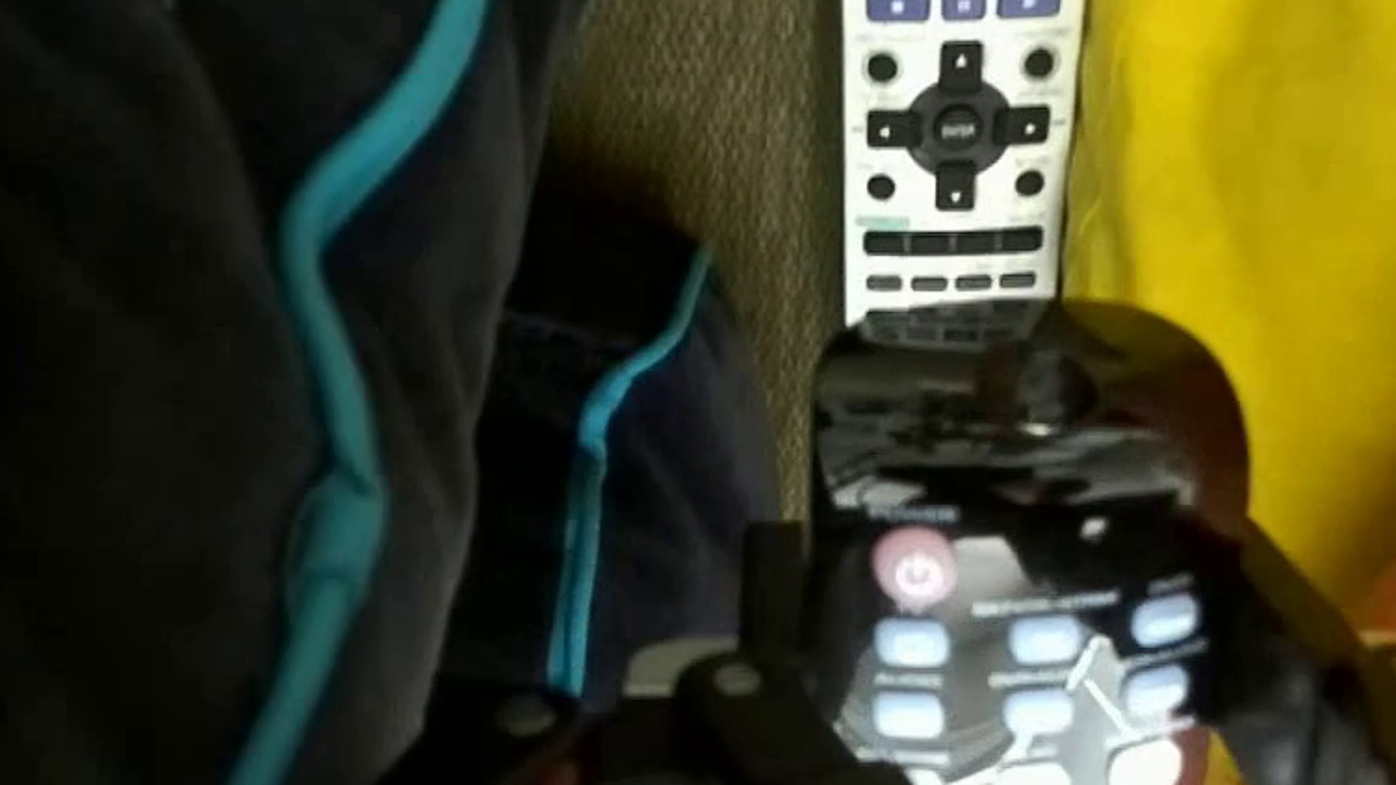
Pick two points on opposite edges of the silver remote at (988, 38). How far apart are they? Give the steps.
Real size ≈ 4.8 cm
Edge pixels: (841, 38), (1081, 38)
Size in pixels = 1081 − 841 = 240 px
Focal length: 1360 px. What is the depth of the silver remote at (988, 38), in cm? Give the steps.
Distance = focal length × real size ÷ size in pixels = 1360 × 4.8 ÷ 240 = 27.2 cm
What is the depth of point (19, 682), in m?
0.089
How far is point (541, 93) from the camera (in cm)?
17.7
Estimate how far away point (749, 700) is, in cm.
12.1
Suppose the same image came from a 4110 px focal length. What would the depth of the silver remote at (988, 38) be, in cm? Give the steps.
Distance = focal length × real size ÷ size in pixels = 4110 × 4.8 ÷ 240 = 82.2 cm
